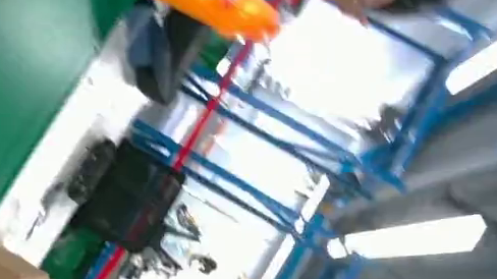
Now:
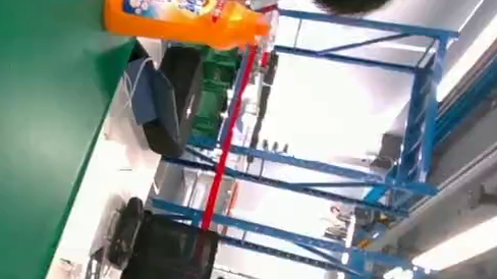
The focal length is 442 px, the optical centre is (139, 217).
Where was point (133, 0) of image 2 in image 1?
out of view
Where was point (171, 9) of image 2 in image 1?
out of view
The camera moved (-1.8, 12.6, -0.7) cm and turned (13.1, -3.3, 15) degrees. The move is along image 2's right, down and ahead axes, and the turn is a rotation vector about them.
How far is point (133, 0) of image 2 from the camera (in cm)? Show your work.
In image 1: out of view, so can't triangulate
Estimated depth: about 70.9 cm
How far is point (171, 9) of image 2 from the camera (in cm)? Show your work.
In image 1: out of view, so can't triangulate
Estimated depth: about 69.6 cm
